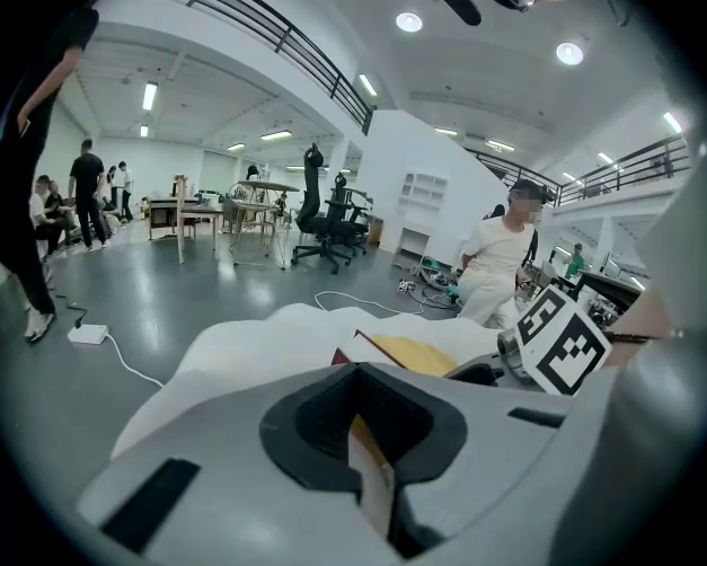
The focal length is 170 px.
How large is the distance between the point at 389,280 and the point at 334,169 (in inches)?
122.03

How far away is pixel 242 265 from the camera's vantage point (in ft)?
4.159

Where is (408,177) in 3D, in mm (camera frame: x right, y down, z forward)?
(1264, -2411, 3422)

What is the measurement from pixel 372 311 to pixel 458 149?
4.237 m

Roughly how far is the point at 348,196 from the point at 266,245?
186.5cm

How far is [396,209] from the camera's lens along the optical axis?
12.307ft

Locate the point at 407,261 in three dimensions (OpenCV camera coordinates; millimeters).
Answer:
(1000, -406, 3051)

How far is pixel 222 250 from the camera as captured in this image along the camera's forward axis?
146.4 cm

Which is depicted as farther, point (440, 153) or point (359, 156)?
point (359, 156)

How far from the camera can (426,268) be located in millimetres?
2158

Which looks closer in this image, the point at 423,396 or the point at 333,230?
the point at 423,396

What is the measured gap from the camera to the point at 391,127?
10.870 feet

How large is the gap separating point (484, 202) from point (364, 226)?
2.825 meters

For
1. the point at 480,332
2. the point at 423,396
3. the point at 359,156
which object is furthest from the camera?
the point at 359,156

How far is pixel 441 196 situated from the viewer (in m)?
3.255

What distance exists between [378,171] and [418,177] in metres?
1.034

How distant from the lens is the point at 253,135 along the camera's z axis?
11.687ft

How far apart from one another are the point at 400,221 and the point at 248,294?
3318mm

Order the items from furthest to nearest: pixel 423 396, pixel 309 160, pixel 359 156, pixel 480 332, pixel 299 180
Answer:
1. pixel 299 180
2. pixel 359 156
3. pixel 309 160
4. pixel 480 332
5. pixel 423 396

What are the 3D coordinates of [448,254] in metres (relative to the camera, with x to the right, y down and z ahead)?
(2.159, -0.653, 3.567)

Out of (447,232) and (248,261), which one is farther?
(447,232)

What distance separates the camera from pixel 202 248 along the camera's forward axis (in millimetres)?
1393

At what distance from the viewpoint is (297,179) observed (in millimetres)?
6895
